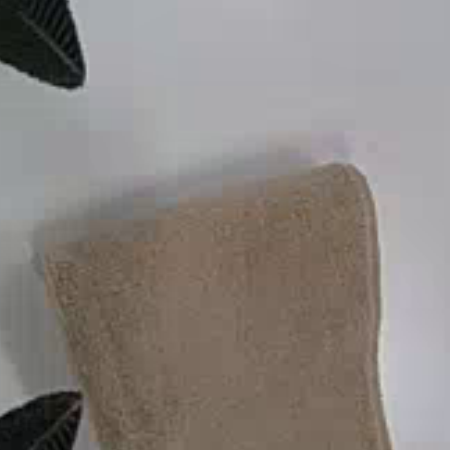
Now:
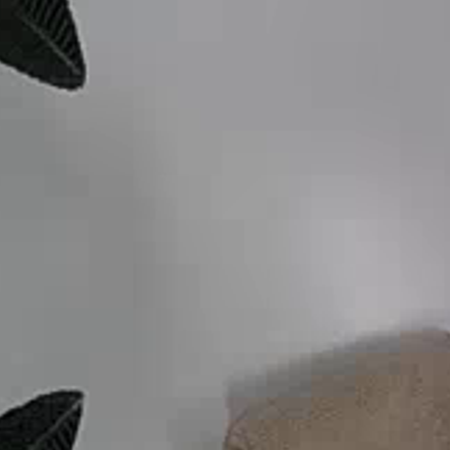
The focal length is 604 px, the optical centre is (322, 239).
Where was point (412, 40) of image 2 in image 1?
[375, 101]
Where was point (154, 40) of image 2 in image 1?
[135, 100]
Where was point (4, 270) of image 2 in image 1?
out of view
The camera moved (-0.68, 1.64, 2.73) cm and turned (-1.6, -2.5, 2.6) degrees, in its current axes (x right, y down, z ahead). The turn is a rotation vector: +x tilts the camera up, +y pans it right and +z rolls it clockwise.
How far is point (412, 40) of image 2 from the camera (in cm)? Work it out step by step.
Match in image 1: (375, 101)
Lens distortion: small
Without the rotation = (375, 101) rotated by (1.6, 2.5, -2.6) degrees = (395, 80)
Parallax in y = 80 - 40 = 40 px
Pixels from centre = 80 - 239 = -159 px
Depth = (focal length * move down - pixels from centre * move ahead) / parallax = (604 * 1.64 - (-159) * 2.73) / 40 = (990.56 - (-434.07)) / 40 = 1424.63 / 40 = 35.6 cm
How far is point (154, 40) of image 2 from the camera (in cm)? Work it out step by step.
Match in image 1: (135, 100)
Lens distortion: small
Without the rotation = (135, 100) rotated by (1.6, 2.5, -2.6) degrees = (156, 92)
Parallax in y = 92 - 40 = 52 px
Pixels from centre = 92 - 239 = -147 px
Depth = (focal length * move down - pixels from centre * move ahead) / parallax = (604 * 1.64 - (-147) * 2.73) / 52 = (990.56 - (-401.31)) / 52 = 1391.87 / 52 = 26.8 cm
